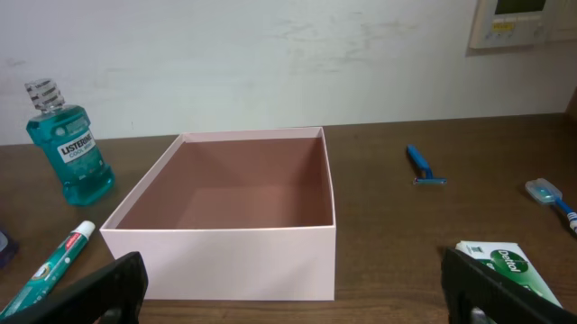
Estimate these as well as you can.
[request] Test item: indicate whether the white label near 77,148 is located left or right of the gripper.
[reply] left
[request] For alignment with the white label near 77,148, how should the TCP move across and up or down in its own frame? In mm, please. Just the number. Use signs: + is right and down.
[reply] -291, 79
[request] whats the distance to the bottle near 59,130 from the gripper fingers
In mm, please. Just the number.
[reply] 421
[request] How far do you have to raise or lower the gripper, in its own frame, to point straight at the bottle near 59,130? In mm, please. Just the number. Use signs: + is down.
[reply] 51
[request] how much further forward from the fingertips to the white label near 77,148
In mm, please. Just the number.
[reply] 299
